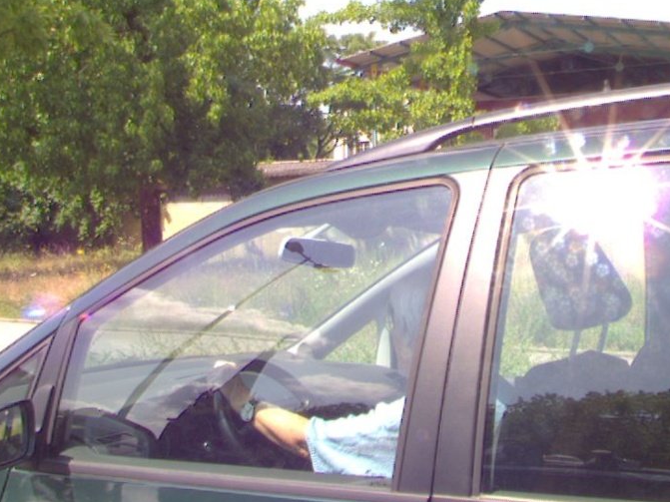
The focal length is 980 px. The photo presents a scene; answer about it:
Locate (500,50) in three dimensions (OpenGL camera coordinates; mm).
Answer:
(8304, 9580, -48717)

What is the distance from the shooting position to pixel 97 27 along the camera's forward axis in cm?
890

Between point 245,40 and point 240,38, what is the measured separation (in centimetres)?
119

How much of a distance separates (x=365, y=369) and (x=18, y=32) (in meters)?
6.26

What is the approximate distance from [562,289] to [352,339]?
1846 mm

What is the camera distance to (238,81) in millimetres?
22418

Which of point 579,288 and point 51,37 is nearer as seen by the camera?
point 579,288

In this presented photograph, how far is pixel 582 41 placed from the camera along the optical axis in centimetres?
4734

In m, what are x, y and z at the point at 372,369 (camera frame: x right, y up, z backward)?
(0.13, -0.39, -3.37)

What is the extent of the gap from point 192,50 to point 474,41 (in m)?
6.09

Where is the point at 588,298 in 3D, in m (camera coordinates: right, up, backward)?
(0.43, -0.08, -1.67)

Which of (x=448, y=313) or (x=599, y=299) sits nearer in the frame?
(x=599, y=299)

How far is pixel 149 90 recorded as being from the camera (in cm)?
1918

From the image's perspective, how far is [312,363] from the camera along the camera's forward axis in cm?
341

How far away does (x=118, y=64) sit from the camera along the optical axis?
1907cm

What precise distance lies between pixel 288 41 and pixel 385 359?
14.8 m

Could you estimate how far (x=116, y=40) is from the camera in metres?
8.94

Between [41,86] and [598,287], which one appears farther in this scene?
[41,86]

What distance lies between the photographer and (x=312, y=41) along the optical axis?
17642 millimetres

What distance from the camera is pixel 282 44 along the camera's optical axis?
17.6m

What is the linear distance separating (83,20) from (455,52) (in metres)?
9.00

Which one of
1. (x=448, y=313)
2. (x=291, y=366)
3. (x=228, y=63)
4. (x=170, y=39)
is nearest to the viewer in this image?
(x=448, y=313)

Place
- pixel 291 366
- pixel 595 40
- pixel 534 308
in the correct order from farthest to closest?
pixel 595 40
pixel 291 366
pixel 534 308
